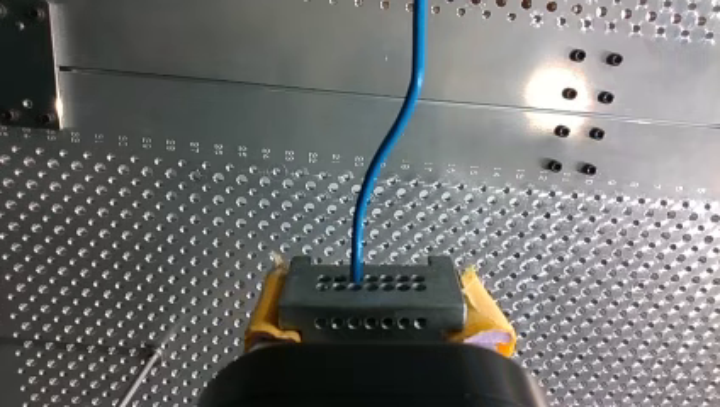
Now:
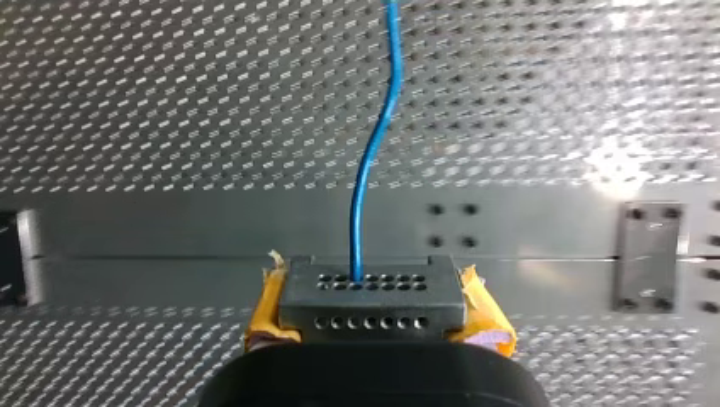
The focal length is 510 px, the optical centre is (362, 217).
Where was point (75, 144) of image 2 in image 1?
out of view
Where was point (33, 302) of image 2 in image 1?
[61, 126]
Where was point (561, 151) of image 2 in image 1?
out of view
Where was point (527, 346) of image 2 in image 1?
[637, 218]
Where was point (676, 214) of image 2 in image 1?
out of view
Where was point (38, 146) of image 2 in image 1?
out of view
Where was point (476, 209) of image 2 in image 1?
[618, 60]
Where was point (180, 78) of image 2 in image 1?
out of view
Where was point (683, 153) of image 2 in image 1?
out of view
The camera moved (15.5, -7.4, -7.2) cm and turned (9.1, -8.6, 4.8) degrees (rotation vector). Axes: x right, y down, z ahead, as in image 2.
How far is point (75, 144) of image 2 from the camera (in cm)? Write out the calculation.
In image 1: out of view, so can't triangulate
Depth: about 50.2 cm
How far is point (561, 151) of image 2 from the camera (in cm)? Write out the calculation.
In image 1: out of view, so can't triangulate
Depth: about 44.7 cm
